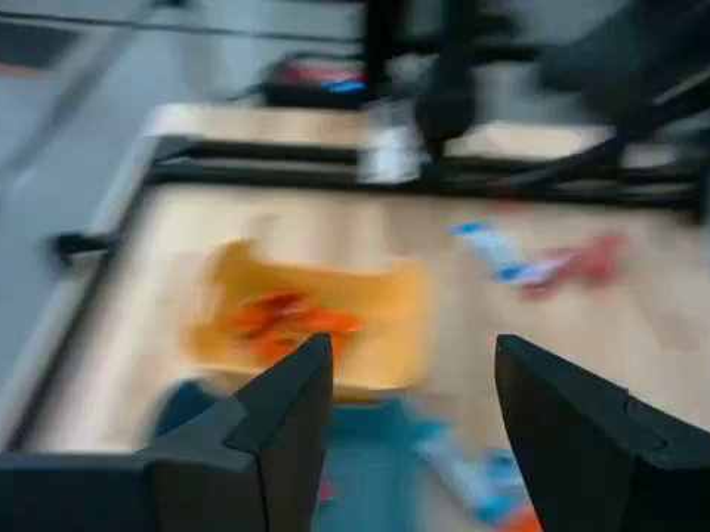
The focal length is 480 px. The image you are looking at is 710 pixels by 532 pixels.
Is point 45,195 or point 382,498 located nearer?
point 382,498

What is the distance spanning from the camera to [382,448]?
417 millimetres

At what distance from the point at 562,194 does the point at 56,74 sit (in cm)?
269.0

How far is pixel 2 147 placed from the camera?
2082mm

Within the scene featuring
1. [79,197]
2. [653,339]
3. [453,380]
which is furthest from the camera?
[79,197]

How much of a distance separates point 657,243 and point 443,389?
1.200ft

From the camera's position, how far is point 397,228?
0.600 meters

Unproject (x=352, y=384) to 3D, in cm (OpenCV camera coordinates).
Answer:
(-0.1, 9.4, 37.9)

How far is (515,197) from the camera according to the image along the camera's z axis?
2.097 ft

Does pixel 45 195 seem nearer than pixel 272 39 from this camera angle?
Yes

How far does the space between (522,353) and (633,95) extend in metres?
0.207

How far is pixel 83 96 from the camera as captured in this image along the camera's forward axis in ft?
7.687

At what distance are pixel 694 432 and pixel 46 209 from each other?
7.159 feet

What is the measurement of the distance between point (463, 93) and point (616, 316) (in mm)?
300

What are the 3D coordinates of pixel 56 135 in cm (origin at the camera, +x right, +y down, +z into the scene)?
(-131.1, -57.6, 214.6)

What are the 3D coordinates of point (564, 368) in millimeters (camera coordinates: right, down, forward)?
(37, 18, 84)

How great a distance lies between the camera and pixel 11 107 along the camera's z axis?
7.448ft

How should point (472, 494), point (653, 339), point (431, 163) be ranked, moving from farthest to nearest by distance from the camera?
point (431, 163) → point (653, 339) → point (472, 494)

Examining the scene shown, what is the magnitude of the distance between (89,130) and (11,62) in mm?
794

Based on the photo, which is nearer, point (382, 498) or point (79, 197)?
point (382, 498)

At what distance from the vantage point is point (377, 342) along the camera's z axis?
1.600ft

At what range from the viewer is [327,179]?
63.7 cm

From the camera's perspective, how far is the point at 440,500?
0.397 meters
